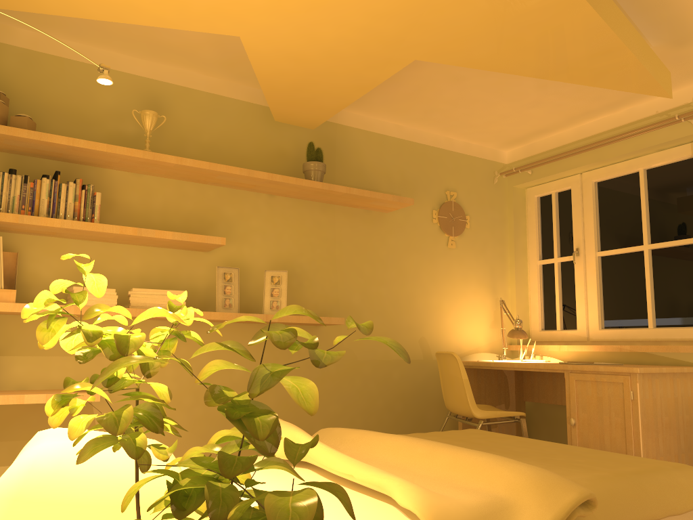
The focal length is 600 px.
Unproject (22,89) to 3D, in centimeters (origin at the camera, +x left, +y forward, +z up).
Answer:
(165, 306, 87)

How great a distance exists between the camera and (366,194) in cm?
375

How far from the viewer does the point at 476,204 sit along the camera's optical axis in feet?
15.3

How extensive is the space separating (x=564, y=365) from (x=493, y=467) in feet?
6.30

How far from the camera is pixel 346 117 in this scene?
4105 mm

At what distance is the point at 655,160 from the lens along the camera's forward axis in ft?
12.9

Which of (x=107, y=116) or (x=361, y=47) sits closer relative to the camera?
(x=361, y=47)

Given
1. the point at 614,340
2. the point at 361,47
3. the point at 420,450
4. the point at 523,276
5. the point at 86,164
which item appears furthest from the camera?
the point at 523,276

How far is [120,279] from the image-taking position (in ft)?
10.5

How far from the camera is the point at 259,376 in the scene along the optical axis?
651mm

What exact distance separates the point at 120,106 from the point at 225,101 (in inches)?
24.3

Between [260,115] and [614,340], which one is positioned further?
[614,340]

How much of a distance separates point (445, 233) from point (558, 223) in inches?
35.7

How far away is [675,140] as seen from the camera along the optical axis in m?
3.72

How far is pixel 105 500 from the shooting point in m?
1.21

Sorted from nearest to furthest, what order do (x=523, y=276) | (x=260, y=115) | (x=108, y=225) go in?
(x=108, y=225) < (x=260, y=115) < (x=523, y=276)

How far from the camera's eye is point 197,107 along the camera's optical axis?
3545 millimetres

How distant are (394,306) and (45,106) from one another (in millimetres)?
2423

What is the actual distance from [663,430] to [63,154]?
3.39 metres

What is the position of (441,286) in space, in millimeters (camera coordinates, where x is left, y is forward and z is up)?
(-693, 4371, -190)

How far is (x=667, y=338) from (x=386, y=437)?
2.49 m

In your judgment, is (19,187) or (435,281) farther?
(435,281)

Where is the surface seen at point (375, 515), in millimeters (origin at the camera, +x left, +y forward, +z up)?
(-71, 1492, -635)
